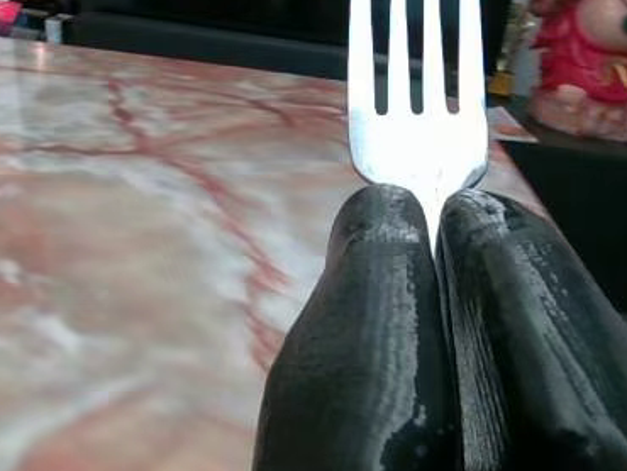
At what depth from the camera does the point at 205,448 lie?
236mm

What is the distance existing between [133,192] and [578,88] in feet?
3.632

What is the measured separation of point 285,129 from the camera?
583mm

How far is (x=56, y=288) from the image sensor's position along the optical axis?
1.043 feet

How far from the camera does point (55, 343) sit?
0.281 meters

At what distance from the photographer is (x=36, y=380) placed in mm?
259

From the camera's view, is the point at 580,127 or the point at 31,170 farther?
the point at 580,127

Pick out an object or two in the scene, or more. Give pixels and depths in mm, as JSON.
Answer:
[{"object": "fork", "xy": [421, 148], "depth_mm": 117}]

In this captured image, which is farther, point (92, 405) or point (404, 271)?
point (92, 405)

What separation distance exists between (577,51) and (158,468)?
128.7 centimetres

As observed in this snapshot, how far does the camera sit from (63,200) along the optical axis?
406 mm

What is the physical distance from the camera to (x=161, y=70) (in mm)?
730

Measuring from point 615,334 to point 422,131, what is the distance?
61mm

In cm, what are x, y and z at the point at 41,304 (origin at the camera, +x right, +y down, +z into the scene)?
(-12.0, 3.0, 30.5)

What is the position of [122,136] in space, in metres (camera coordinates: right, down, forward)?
(-0.144, -0.075, 0.521)

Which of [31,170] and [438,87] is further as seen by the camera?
[31,170]

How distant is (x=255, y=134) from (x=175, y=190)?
0.470ft

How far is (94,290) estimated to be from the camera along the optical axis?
320 millimetres
